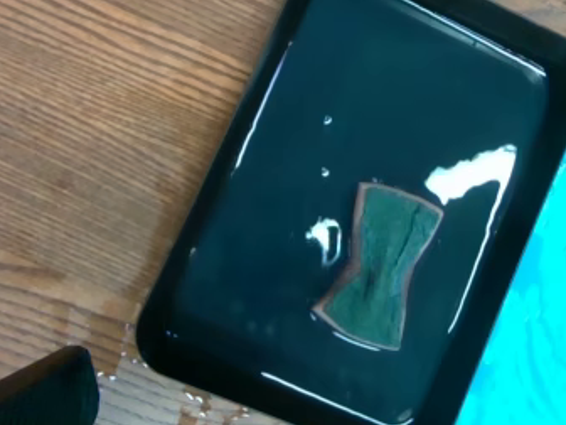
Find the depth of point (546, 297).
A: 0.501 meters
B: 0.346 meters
B
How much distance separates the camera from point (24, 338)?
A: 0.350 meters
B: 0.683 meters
A
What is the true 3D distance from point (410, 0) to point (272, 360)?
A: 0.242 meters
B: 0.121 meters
A
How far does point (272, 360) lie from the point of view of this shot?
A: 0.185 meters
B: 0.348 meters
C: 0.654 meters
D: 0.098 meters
B
